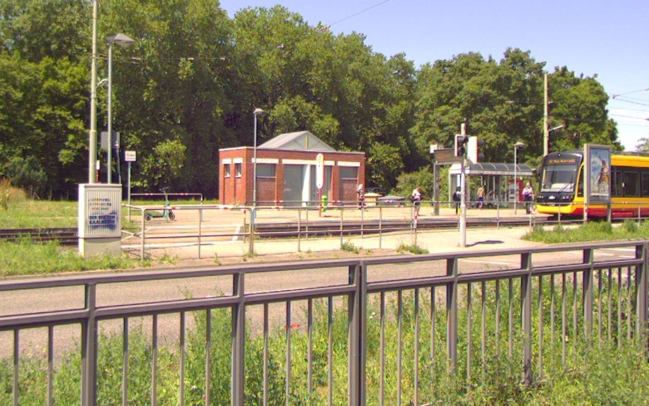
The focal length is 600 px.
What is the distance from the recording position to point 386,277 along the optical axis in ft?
34.8

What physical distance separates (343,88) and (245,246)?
63.9 metres

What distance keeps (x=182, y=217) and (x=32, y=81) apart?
1336 inches

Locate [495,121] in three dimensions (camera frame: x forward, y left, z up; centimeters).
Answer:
(7601, -2021, 952)

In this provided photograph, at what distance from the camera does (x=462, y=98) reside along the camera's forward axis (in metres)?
62.7

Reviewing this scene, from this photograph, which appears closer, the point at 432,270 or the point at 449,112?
the point at 432,270

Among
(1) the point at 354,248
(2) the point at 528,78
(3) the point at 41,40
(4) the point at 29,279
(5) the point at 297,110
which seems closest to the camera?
(4) the point at 29,279

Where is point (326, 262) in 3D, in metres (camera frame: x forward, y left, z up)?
(12.60, -0.01, -1.18)

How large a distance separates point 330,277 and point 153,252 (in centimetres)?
360

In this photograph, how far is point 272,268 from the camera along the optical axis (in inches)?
451

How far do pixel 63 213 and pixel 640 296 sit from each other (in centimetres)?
1931

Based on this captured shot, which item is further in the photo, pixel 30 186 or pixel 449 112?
pixel 449 112

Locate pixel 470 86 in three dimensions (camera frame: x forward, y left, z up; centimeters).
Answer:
(6212, -1427, 1117)

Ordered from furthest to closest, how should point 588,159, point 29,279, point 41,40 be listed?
point 41,40
point 588,159
point 29,279

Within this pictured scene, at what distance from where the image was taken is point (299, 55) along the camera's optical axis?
69.8 m

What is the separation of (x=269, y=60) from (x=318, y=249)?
5634 centimetres

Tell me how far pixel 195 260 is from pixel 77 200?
8.19ft

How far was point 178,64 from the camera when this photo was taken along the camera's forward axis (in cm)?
5355

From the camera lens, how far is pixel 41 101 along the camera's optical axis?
47129 millimetres

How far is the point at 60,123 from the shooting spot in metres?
47.8

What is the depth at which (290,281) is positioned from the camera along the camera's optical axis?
384 inches

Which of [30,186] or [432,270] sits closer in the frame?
[432,270]

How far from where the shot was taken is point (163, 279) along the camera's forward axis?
9882 mm
